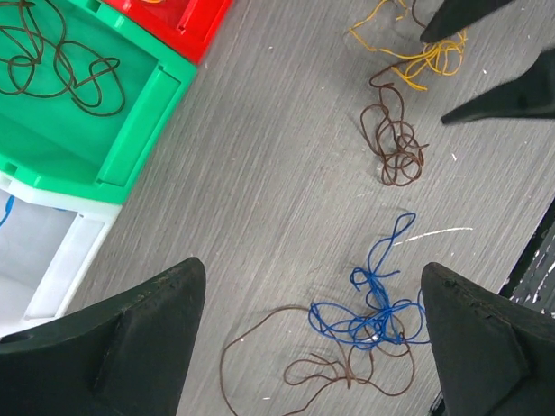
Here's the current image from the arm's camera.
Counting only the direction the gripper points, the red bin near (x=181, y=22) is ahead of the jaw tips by 18.8 cm.
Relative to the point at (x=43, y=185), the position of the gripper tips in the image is lower.
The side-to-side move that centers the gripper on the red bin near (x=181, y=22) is 9.0 cm left.
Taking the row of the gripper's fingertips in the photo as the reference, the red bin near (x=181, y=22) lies above it.
